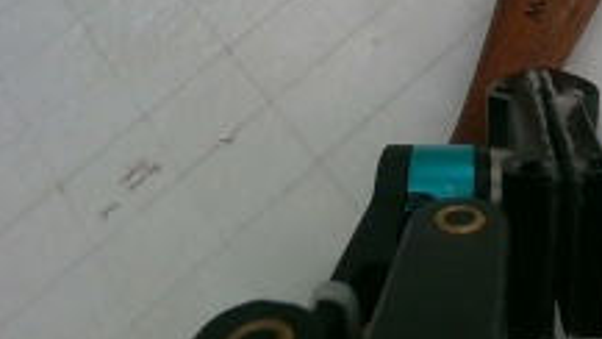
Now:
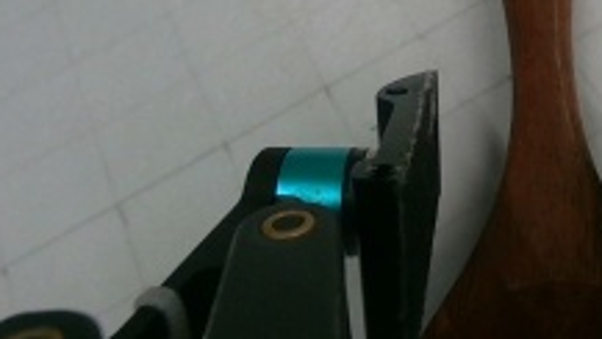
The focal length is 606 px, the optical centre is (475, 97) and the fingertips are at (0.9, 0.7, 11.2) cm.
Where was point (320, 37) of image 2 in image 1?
[54, 136]
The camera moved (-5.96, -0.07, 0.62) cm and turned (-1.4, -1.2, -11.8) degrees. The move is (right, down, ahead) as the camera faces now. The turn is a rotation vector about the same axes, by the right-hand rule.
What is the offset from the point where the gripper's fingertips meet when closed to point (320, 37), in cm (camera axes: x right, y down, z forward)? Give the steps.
Match in image 1: (54, 136)
Lens distortion: small
With the camera's turn undone = (54, 136) rotated by (1.4, 1.2, 11.8) degrees = (75, 36)
Disparity in x = 75 - 320 = -245 px
Pixels from centre = 75 - 475 = -400 px
Depth = (focal length * move right - pixels from centre * move ahead) / disparity = (606 * (-5.96) - (-400) * 0.62) / (-245) = (-3611.76 - (-248)) / (-245) = -3363.76 / (-245) = 13.7 cm
Right of the camera = (x - centre x) * depth / focal length = (320 - 475) * 13.7 / 606 = -3.5 cm
Down from the camera = (y - centre y) * depth / focal length = (37 - 97) * 13.7 / 606 = -1.4 cm
From the fingertips = (right, down, depth) - fingertips = (-3.5, -1.4, 13.7) - (0.9, 0.7, 11.2) = (-4.4, -2.1, 2.5) cm
Would the fingertips close on that exact spot? no
